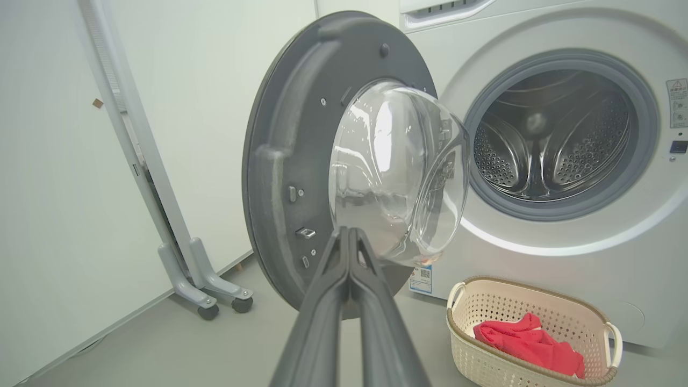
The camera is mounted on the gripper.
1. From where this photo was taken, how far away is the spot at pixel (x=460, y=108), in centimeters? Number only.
54.8
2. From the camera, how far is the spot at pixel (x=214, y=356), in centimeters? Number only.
58.0
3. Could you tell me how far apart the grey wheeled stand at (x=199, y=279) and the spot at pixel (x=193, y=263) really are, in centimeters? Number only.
5.1
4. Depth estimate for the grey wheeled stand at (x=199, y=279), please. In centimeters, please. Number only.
77.2
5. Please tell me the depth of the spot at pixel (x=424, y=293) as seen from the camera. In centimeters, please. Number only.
73.2
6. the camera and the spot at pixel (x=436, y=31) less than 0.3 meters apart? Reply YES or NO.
NO
